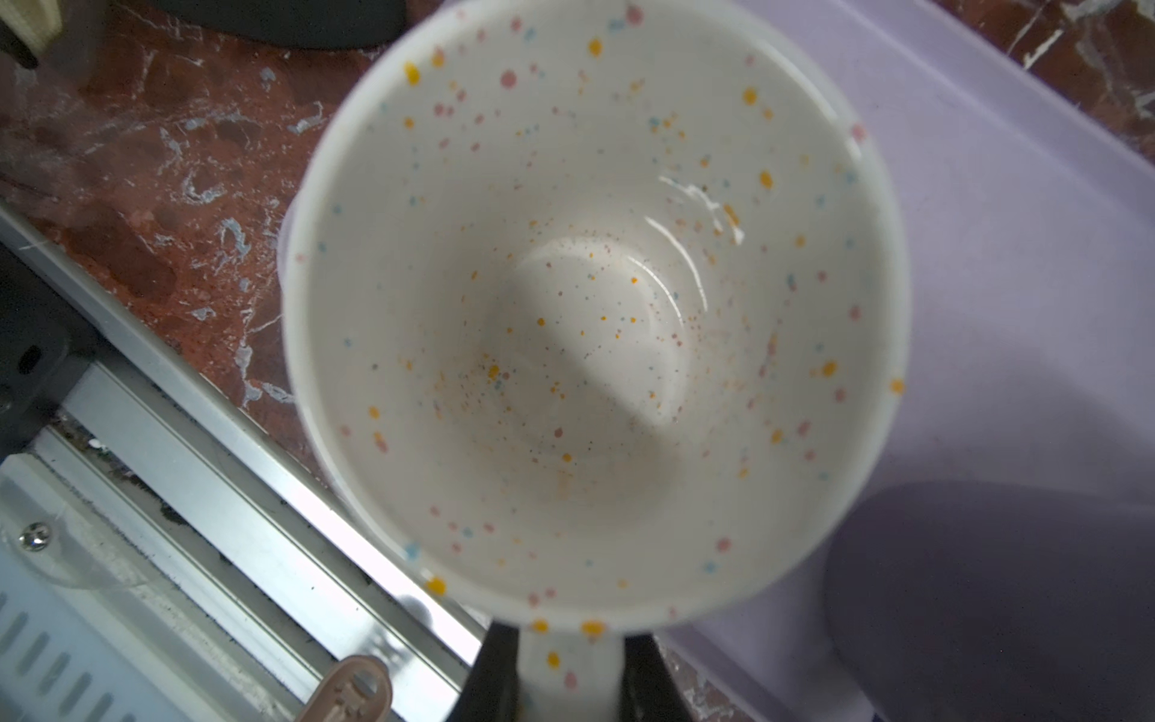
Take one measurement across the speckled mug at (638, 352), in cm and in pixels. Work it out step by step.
Physical size ~ 9.0 cm
Opposite edges: (384, 56), (809, 551)
Apparent size = sqrt((809 - 384)**2 + (551 - 56)**2) = 652 px
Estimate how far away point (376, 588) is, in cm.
15.6
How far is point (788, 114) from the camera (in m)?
0.063
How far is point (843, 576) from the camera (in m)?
0.133
